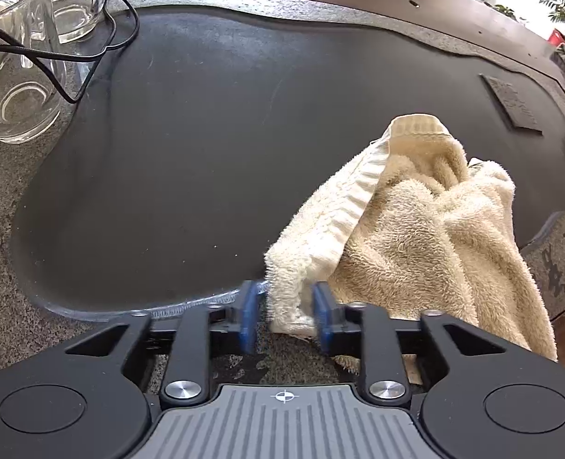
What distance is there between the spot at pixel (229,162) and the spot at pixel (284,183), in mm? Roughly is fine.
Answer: The straight-line distance between the spot at pixel (229,162) and the spot at pixel (284,183) is 39 millimetres.
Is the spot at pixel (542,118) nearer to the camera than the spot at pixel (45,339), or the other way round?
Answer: Measured from the camera, the closer of the spot at pixel (45,339) and the spot at pixel (542,118) is the spot at pixel (45,339).
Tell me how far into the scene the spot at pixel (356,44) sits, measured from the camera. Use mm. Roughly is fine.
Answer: Looking through the camera, the spot at pixel (356,44) is about 322 millimetres away.
